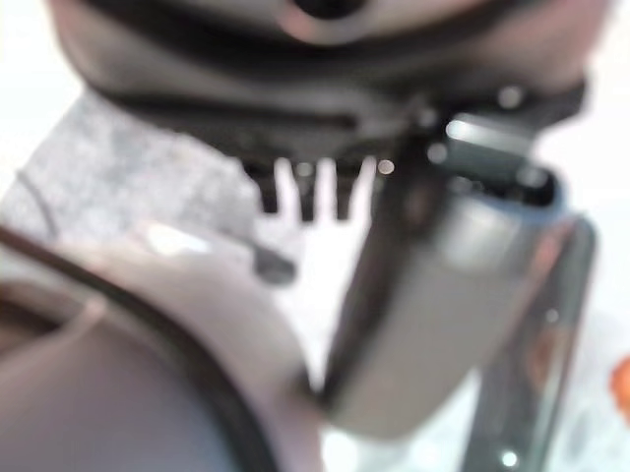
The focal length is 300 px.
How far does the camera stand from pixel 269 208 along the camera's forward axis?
0.521 ft

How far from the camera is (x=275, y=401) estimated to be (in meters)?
0.09

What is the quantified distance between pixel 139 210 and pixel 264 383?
0.53 m

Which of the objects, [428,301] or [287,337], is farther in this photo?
[287,337]

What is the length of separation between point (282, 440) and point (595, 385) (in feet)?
1.39

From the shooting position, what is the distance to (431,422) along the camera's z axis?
0.10 m

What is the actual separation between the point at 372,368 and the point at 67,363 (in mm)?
66

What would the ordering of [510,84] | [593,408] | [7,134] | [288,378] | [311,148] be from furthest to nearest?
[7,134] → [593,408] → [288,378] → [311,148] → [510,84]

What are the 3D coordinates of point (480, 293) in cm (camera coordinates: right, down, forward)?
(2.9, 0.9, 5.7)

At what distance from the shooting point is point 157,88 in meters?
0.05

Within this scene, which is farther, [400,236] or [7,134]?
[7,134]

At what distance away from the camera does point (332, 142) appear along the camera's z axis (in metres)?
0.06

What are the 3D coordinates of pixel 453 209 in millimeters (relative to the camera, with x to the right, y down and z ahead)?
(21, -6, 52)

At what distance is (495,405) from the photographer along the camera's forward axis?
0.31 metres

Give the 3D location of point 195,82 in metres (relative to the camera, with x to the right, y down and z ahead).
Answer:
(-0.020, -0.024, 0.044)

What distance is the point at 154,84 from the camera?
0.151ft

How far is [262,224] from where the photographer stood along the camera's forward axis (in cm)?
57.1

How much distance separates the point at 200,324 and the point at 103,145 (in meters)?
0.56

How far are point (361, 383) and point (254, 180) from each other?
0.292ft

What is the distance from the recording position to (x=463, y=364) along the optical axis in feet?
0.23

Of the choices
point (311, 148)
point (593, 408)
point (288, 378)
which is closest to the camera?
point (311, 148)

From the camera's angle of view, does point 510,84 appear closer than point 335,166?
Yes

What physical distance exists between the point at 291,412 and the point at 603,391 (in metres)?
0.43
